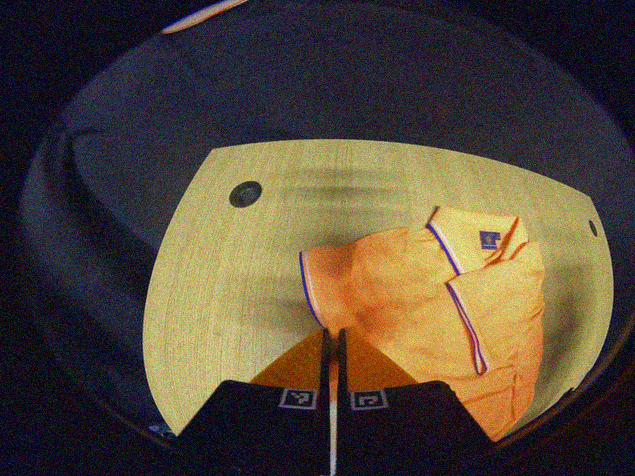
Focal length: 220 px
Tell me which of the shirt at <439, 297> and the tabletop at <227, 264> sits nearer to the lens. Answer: shirt
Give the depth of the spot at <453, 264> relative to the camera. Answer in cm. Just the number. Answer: 22.3
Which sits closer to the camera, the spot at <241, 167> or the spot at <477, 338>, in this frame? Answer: spot at <477, 338>
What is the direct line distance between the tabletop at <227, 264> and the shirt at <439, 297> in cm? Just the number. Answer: 27.4
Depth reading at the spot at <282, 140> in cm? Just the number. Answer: 38.0
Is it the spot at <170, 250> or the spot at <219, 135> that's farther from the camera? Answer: spot at <219, 135>
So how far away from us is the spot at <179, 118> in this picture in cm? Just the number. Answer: 30.0
